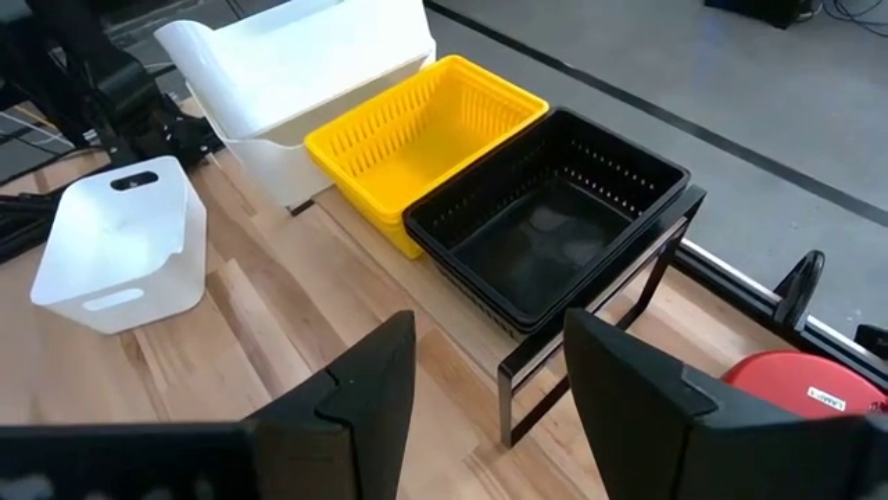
In the image from the wrist camera, what shift lines the gripper up on the yellow basket at (423, 139)?
=> left: 0.039 meters / up: 0.010 meters
From the jaws, how far left or right is the black basket at (555, 229)?
=> right: 0.063 meters
Along the gripper's pointing direction, how far is the fingertip plane from the black basket at (555, 229)?
=> approx. 0.219 meters
